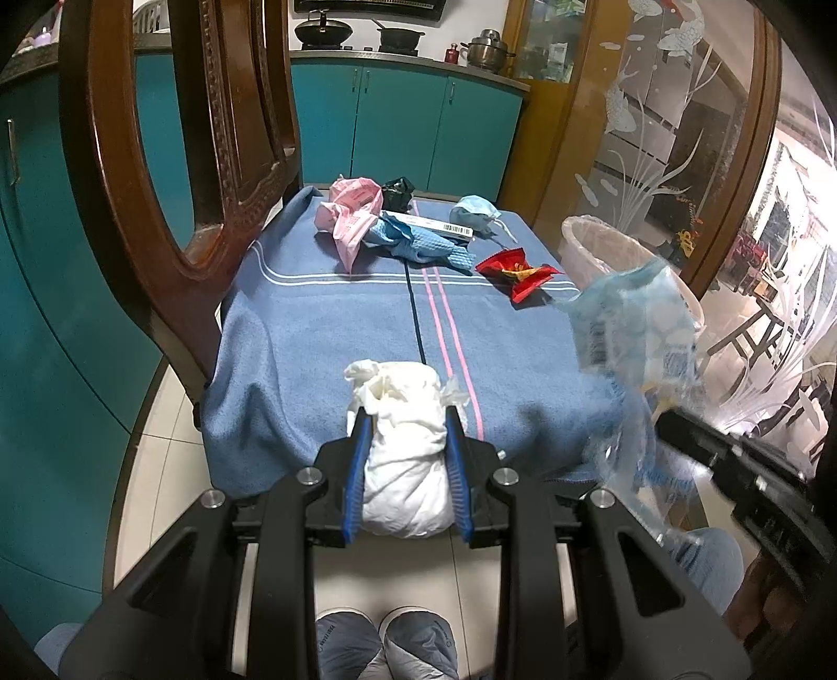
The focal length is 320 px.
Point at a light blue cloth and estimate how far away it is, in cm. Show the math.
Pixel: (417, 244)
Edge pixels: (415, 262), (428, 229)
Size in pixels = √((428 − 415)² + (262 − 229)²) = 35 px
Actual size ≈ 4.1 cm
Depth = focal length × actual size ÷ size in pixels = 320 × 4.1 ÷ 35 = 37.5 cm
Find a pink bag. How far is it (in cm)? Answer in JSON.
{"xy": [350, 213], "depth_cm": 33.5}
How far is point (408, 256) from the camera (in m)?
0.37
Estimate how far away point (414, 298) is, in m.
0.33
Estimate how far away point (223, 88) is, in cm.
16.9
